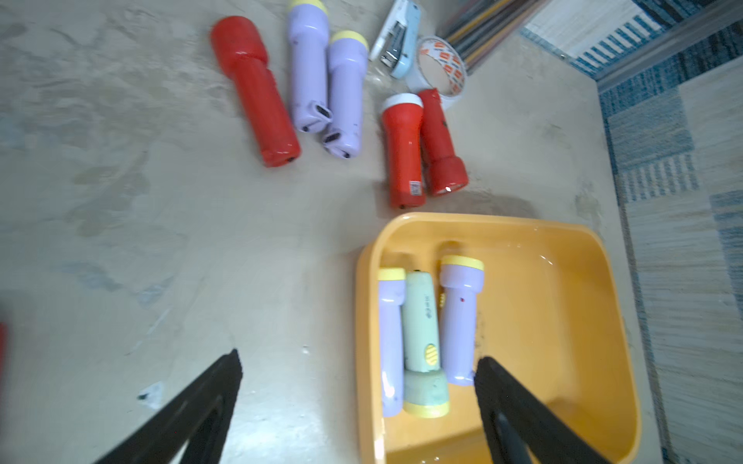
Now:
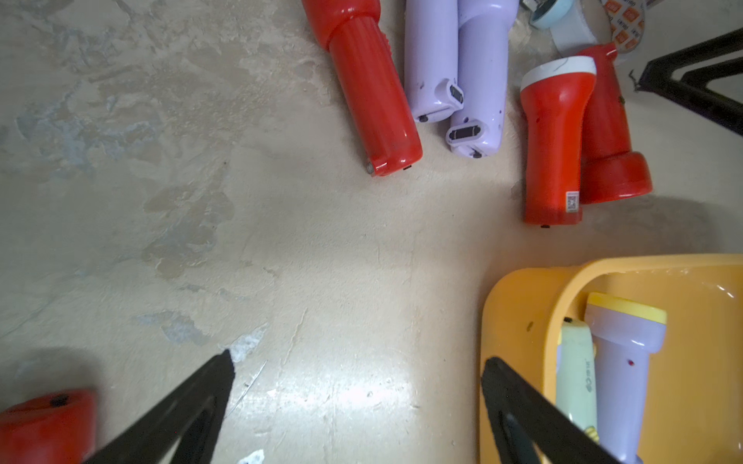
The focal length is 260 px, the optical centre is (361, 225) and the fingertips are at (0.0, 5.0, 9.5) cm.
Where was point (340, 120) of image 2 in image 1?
[242, 127]
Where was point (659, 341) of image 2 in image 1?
[480, 283]
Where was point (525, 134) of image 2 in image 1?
[388, 146]
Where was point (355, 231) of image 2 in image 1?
[253, 207]
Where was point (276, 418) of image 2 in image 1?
[177, 354]
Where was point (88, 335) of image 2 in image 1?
[7, 280]
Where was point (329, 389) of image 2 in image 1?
[226, 331]
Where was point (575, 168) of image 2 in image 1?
[415, 165]
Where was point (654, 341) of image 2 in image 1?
[477, 283]
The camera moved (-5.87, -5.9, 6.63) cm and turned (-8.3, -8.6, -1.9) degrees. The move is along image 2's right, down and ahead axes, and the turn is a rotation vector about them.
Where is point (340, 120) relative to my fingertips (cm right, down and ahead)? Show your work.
Match in image 1: (242, 127)
Lens distortion: small
With the camera's turn undone = (242, 127) rotated by (8.3, 8.6, 1.9) degrees = (284, 85)
Parallax in x = 284 − 340 = -56 px
Pixels from centre = 284 − 361 = -77 px
Depth = (focal length × move right − pixels from centre × move ahead) ÷ parallax = (260 × (-5.87) − (-77) × 6.63) ÷ (-56) = (-1526.2 − (-510.51)) ÷ (-56) = -1015.69 ÷ (-56) = 18.1 cm
Right of the camera ≈ -1.5 cm
Down from the camera ≈ -6.9 cm
Offset = (right, down, depth) − fingertips = (-1.5, -6.9, 18.1) − (0.0, 5.0, 9.5) = (-1.5, -11.9, 8.6) cm
Between the fingers? no
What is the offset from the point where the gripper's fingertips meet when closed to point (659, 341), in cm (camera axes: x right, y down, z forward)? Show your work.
Match in image 1: (480, 283)
Lens distortion: small
With the camera's turn undone = (480, 283) rotated by (8.3, 8.6, 1.9) degrees = (526, 252)
Parallax in x = 526 − 659 = -133 px
Pixels from centre = 526 − 361 = 165 px
Depth = (focal length × move right − pixels from centre × move ahead) ÷ parallax = (260 × (-5.87) − 165 × 6.63) ÷ (-133) = (-1526.2 − 1093.95) ÷ (-133) = -2620.15 ÷ (-133) = 19.7 cm
Right of the camera ≈ 22.7 cm
Down from the camera ≈ 8.2 cm
Offset = (right, down, depth) − fingertips = (22.7, 8.2, 19.7) − (0.0, 5.0, 9.5) = (22.7, 3.2, 10.2) cm
Between the fingers? no
